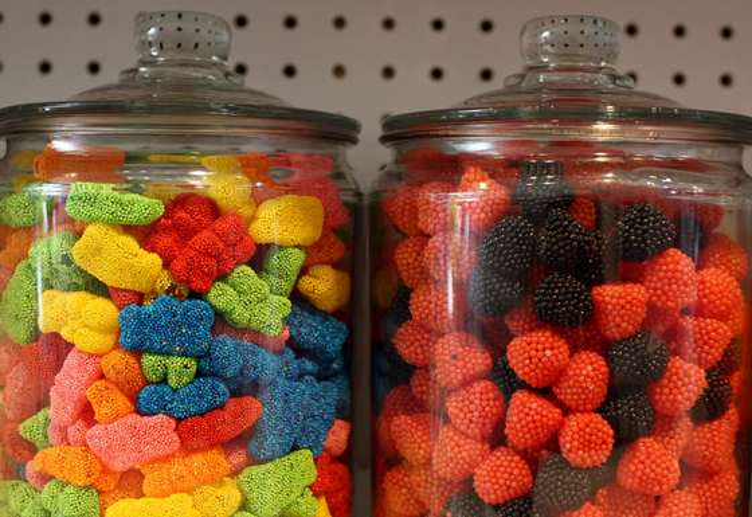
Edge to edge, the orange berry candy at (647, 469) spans 2.2 centimeters.
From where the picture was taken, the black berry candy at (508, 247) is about 58.4 centimeters away.
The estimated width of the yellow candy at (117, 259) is 2.1 centimeters.
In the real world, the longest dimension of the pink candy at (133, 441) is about 3.4 centimeters.
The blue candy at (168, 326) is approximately 2.3 centimeters in width.
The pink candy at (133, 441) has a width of 2.0 centimeters.
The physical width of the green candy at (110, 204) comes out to 1.5 centimeters.
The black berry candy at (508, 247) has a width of 2.1 centimeters.
